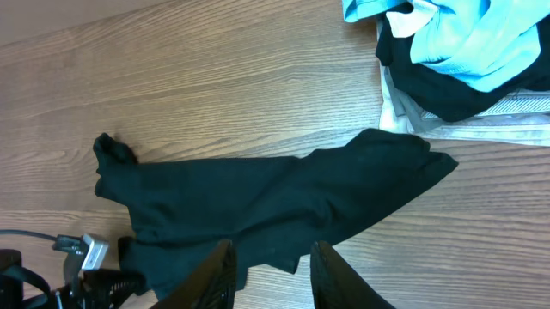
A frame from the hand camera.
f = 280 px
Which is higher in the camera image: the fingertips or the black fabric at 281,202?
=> In the camera image, the black fabric at 281,202 appears higher than the fingertips.
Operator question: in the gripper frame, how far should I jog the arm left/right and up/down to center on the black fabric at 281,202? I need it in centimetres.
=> Aligning the claw with the black fabric at 281,202 in the gripper's frame takes 1.1 cm to the right and 16.2 cm down.
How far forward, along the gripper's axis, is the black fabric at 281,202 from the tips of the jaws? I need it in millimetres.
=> In the pointing direction, the distance still to close between the jaws and the black fabric at 281,202 is 267 mm.
